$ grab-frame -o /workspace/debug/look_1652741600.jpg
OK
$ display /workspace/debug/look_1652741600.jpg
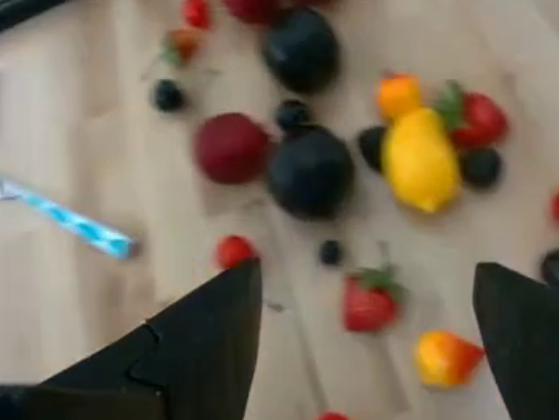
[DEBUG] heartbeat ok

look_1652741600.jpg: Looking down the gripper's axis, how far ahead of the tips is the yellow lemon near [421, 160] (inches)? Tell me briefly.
7.1 inches along the approach axis.

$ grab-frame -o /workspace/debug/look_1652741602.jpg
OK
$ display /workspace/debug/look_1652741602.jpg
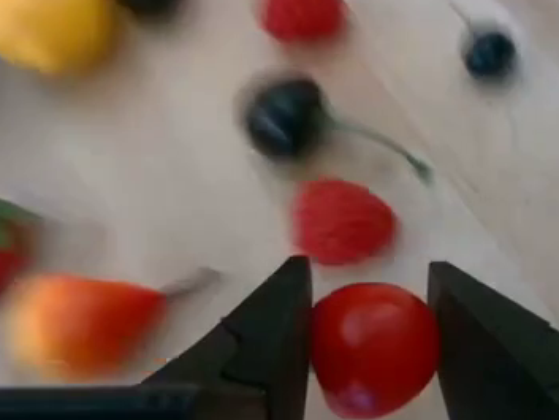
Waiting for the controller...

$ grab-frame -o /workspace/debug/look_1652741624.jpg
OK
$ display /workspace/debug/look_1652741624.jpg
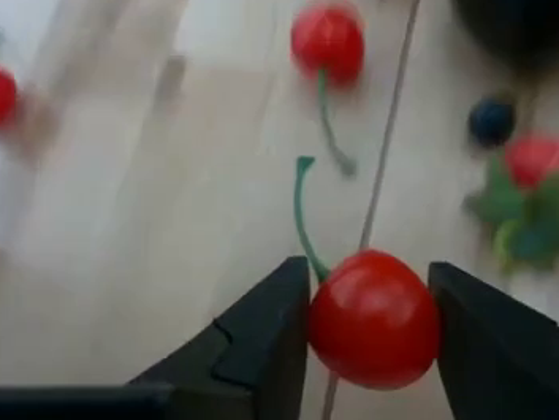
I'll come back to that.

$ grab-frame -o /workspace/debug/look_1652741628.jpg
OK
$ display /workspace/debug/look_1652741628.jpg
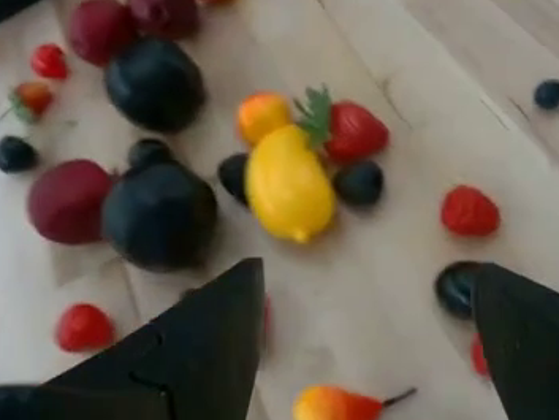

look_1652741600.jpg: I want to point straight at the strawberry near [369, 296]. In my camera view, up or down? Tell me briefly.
Down, toward the strawberry near [369, 296].

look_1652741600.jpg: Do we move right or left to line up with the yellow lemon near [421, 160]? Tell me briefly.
Right, that's it.

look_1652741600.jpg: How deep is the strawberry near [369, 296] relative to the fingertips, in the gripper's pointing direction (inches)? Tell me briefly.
5.6 inches in the pointing direction.

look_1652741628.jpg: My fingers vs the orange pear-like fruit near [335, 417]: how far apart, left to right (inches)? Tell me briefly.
0.2 inches to the left.

